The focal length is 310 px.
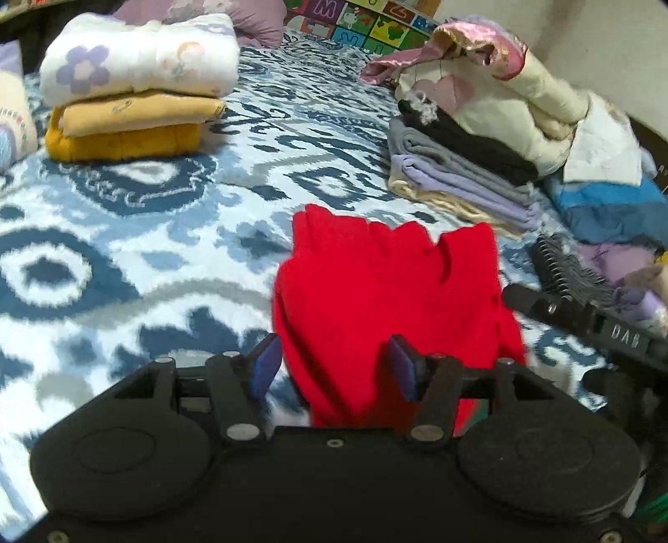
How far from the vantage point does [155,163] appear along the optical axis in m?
0.270

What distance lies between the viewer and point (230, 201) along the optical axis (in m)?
0.270

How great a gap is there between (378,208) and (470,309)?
19.3 cm

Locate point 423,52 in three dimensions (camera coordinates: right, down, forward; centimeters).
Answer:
(27.3, -67.5, 77.1)

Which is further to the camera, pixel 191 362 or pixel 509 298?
pixel 509 298

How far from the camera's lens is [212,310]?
19.0cm

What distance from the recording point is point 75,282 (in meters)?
0.156

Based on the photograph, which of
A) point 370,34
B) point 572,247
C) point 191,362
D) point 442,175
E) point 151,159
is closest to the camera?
point 191,362

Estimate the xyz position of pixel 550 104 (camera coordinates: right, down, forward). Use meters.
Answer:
(0.597, -0.457, 0.618)

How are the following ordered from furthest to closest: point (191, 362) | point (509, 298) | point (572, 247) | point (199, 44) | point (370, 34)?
point (370, 34), point (572, 247), point (199, 44), point (509, 298), point (191, 362)

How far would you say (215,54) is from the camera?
223 millimetres

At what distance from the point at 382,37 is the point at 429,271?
1599 millimetres

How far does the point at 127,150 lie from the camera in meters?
0.252

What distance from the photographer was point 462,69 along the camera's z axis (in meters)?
0.693

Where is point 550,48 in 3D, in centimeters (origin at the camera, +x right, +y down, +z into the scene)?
(131.4, -135.0, 117.7)

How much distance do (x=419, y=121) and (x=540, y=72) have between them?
54.0 cm

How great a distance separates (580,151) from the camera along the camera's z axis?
703mm

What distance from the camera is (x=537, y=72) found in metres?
0.544

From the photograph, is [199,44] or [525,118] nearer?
[199,44]

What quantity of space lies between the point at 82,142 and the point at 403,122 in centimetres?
41.5

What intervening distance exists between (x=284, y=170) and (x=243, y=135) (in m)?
0.092

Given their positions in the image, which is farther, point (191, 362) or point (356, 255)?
point (356, 255)

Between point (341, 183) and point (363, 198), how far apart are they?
3.3cm
